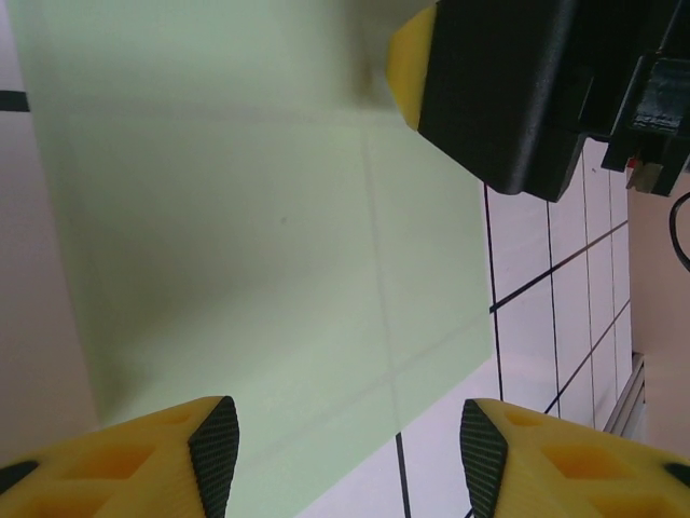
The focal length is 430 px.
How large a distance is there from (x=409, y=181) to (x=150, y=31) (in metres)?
0.111

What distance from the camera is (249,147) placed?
0.124m

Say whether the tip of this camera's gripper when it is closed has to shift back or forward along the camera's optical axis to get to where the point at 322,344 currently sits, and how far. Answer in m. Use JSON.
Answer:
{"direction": "forward", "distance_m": 0.052}

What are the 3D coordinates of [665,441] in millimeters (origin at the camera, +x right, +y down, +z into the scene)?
(471, 263, 617)

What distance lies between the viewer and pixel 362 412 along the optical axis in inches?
6.34

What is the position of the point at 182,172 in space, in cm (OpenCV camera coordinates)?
(-4.1, -2.3, 10.9)

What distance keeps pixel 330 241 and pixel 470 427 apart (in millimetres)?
79

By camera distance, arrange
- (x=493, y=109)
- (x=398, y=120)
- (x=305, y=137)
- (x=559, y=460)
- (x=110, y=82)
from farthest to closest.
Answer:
(x=398, y=120)
(x=305, y=137)
(x=493, y=109)
(x=110, y=82)
(x=559, y=460)

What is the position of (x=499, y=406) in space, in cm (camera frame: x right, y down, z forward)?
(3.1, 2.9, 8.4)

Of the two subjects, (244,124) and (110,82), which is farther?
(244,124)

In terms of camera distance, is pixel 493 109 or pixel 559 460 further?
pixel 493 109

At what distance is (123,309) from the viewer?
0.099 m

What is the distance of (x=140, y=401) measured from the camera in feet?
0.335

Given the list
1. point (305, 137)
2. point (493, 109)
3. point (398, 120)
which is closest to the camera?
point (493, 109)

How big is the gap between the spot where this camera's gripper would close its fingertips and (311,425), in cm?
5.4

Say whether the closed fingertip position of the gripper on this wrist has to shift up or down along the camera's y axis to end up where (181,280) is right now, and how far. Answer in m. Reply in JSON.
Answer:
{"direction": "up", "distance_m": 0.029}

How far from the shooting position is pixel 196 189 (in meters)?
0.112

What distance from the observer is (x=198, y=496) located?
0.239 feet

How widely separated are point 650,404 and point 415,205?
0.649 metres

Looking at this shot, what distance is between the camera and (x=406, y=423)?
0.182 m

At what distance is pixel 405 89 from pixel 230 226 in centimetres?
7.1

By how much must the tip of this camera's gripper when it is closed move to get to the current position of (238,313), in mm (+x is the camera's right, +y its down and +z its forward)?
(-31, -19, 28)

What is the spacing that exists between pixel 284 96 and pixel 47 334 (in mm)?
91

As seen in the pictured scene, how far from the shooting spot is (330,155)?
5.80 inches

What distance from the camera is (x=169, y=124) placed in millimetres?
106

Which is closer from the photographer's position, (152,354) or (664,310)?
(152,354)

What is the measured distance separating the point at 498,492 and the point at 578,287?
34.4 cm
